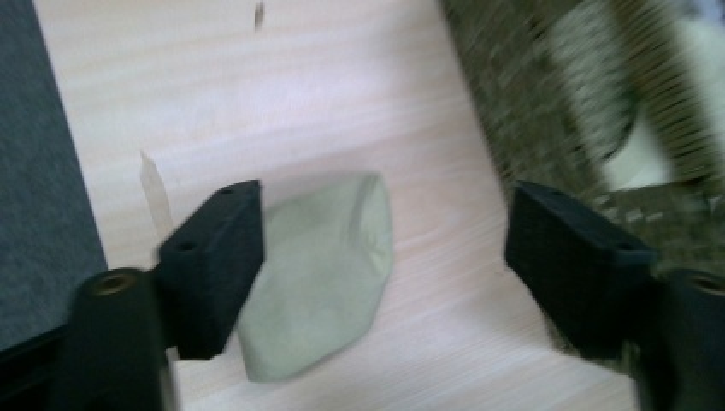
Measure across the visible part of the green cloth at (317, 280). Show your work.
Actual span ≈ 11.1 cm
Opposite edges: (295, 374), (344, 174)
Span in pixels = √((344 − 295)² + (374 − 174)²) = 206 px
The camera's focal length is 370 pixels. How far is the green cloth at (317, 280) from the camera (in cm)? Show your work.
Depth = focal length × actual span / span in pixels = 370 × 11.1 / 206 = 19.9 cm
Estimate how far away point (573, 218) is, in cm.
8.1
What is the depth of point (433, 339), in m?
0.21
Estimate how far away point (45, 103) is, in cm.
74.3
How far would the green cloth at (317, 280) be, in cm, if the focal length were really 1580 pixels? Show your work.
Depth = focal length × actual span / span in pixels = 1580 × 11.1 / 206 = 85.1 cm
